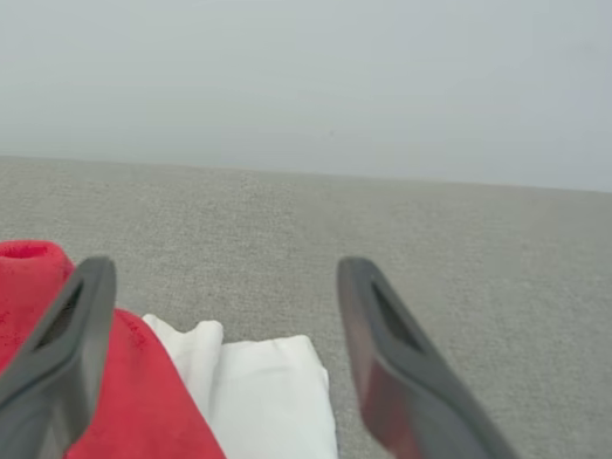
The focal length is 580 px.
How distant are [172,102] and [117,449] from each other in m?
0.486

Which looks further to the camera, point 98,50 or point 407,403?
point 98,50

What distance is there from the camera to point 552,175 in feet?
2.149

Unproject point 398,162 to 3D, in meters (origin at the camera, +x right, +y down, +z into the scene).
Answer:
(0.098, -0.073, 0.649)

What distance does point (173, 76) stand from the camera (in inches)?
23.57

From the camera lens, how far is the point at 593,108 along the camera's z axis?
24.24 inches

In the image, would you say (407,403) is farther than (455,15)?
No

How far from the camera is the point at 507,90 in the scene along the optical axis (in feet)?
1.991

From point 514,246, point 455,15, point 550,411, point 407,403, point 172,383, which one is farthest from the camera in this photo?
point 455,15

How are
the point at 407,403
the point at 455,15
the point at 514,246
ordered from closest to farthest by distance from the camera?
the point at 407,403 < the point at 514,246 < the point at 455,15

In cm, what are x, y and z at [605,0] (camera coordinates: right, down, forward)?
(26.9, -20.8, 56.3)

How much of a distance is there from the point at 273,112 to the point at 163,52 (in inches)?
5.17

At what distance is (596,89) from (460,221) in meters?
0.282

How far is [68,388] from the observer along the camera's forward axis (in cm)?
7.9

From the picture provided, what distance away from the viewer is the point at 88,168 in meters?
0.469

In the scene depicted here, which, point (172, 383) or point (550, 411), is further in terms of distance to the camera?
point (550, 411)

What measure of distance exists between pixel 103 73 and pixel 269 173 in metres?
0.253

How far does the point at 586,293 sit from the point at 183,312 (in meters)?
0.238

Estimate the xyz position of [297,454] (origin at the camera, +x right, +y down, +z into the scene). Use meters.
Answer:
(-0.004, 0.097, 0.246)

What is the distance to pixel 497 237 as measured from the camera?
16.23 inches

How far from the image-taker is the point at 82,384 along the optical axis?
0.270ft

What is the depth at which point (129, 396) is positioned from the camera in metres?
0.197

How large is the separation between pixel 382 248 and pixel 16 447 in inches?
12.91
